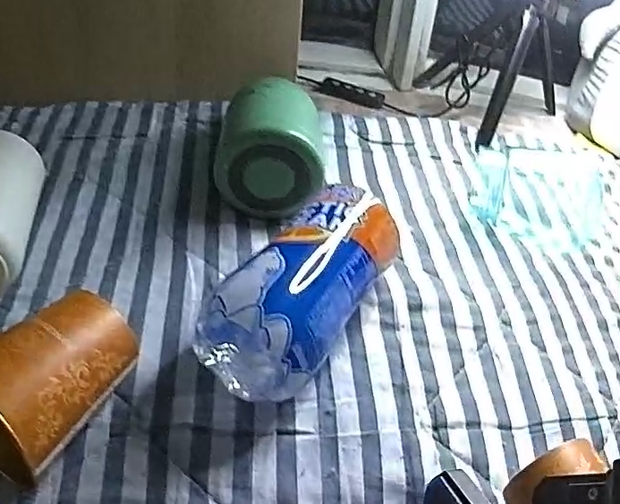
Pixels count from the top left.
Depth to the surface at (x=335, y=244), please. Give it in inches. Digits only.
11.6
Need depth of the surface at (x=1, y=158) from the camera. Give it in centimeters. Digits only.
31.4
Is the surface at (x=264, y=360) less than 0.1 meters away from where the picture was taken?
no
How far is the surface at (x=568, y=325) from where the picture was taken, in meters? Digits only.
0.361
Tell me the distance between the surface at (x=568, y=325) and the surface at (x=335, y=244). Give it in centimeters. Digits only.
19.2
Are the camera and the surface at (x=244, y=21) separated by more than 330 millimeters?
yes
